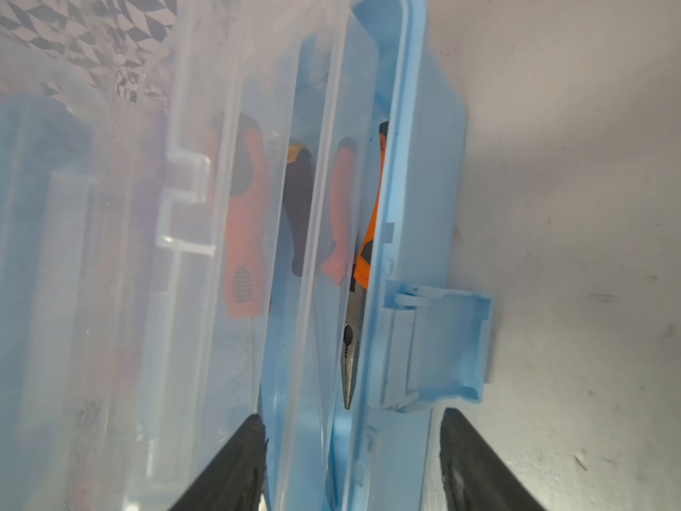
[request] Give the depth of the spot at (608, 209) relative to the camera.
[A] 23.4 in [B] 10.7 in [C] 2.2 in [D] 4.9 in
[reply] D
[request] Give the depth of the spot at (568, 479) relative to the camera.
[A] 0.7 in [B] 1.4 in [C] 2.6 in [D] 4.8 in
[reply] D
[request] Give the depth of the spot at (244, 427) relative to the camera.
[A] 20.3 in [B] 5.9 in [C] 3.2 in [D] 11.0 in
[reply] C
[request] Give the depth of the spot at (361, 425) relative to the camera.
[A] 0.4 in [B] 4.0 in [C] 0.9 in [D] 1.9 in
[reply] B
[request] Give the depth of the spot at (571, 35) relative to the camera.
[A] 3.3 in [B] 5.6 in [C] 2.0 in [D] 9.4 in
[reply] B
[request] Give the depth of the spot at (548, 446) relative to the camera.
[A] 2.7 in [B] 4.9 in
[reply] B
